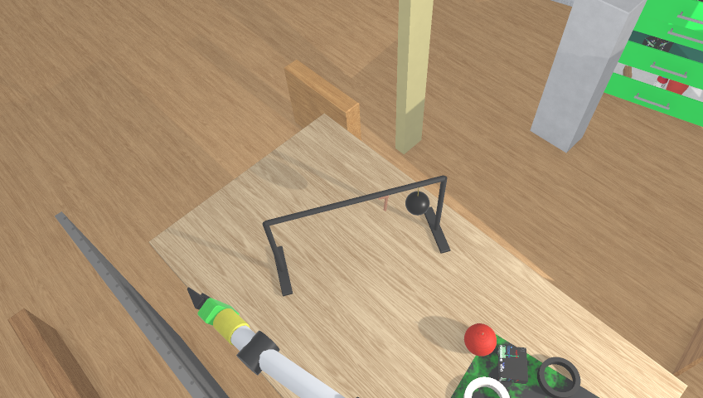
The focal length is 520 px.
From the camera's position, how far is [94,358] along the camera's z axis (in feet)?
6.880

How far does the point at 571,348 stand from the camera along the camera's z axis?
54.26 inches

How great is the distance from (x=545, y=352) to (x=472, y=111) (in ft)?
5.270

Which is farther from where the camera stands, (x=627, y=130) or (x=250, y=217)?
(x=627, y=130)

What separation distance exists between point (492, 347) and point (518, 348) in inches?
3.14

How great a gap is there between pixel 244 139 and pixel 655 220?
6.478 ft

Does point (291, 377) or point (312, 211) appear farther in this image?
point (312, 211)

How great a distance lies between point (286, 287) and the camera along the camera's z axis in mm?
1508

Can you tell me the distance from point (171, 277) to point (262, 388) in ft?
2.139

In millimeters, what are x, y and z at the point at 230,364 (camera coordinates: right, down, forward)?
(-473, 648, 2054)

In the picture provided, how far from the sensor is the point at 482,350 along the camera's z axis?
4.360 feet

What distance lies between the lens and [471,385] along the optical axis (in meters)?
1.317

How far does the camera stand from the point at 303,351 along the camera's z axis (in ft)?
4.633

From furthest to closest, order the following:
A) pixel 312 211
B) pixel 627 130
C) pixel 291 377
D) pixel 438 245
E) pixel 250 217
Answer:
1. pixel 627 130
2. pixel 250 217
3. pixel 438 245
4. pixel 312 211
5. pixel 291 377

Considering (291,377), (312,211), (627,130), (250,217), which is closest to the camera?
(291,377)

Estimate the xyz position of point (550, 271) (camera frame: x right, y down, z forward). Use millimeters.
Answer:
(837, 305, 2201)

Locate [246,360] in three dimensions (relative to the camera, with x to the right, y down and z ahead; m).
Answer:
(-0.223, 0.343, 1.116)

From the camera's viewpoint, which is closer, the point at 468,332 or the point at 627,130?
the point at 468,332

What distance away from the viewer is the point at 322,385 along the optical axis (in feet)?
3.497

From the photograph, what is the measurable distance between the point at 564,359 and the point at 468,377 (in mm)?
247

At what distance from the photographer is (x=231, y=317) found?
120.2 cm

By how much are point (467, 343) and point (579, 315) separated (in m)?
0.335

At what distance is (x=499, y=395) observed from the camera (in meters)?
1.315
